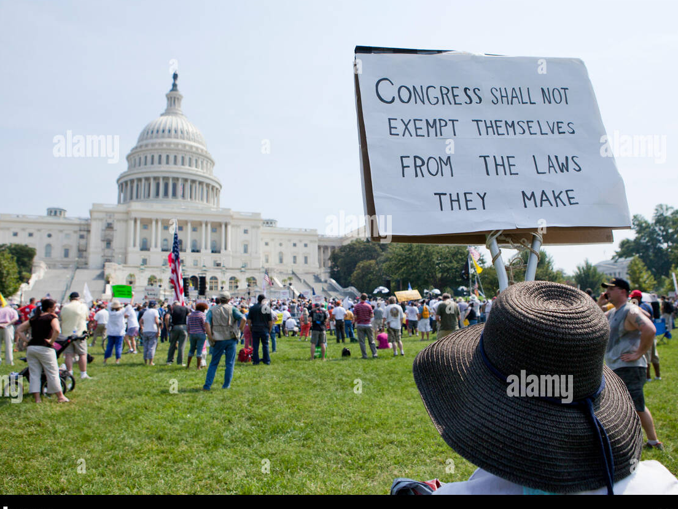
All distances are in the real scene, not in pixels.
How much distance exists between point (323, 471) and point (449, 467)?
1.24 metres

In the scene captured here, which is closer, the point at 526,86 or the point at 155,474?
the point at 526,86

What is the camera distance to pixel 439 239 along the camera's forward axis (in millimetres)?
2898

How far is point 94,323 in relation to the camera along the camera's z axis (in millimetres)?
22603

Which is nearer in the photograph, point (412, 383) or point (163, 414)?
point (163, 414)

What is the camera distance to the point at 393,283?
60753 mm

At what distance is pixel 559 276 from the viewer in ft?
170

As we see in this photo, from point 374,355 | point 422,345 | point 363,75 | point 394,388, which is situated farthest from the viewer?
point 422,345

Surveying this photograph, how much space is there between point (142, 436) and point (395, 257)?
170 ft

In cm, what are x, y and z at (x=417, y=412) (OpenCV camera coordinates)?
(113, 227, 739)

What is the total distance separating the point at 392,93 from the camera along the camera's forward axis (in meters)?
2.76

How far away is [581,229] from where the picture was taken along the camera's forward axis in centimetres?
297

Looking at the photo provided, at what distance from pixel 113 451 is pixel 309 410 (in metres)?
2.77

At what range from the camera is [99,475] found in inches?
199

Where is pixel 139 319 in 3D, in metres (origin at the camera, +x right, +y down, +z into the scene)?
(-8.64, 2.82, 22.74)

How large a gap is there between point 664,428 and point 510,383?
6003mm

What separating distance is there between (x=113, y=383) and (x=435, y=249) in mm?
48441

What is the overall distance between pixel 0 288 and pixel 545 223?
79.3m

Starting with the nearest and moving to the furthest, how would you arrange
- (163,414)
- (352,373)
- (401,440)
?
(401,440), (163,414), (352,373)

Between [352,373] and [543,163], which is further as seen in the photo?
[352,373]

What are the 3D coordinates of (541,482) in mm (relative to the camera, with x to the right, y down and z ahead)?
(627, 704, 1570)

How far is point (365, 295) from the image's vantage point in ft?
48.0
